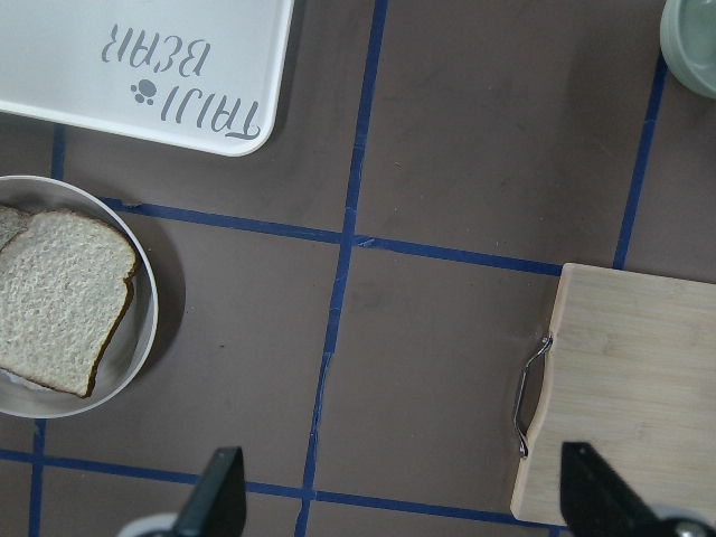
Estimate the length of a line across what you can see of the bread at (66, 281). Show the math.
Actual size ≈ 14.3 cm
Edges: (63, 391), (69, 211)
Size in the image = sqrt((69 - 63)^2 + (391 - 211)^2) = 180 px
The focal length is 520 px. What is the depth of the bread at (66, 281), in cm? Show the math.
Distance from the camera = focal length * actual size / size in the image = 520 * 14.3 / 180 = 41.3 cm
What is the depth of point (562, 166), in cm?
43.7
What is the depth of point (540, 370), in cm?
46.2
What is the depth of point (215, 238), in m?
0.440
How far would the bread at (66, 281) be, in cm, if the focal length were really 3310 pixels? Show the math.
Distance from the camera = focal length * actual size / size in the image = 3310 * 14.3 / 180 = 263.0 cm
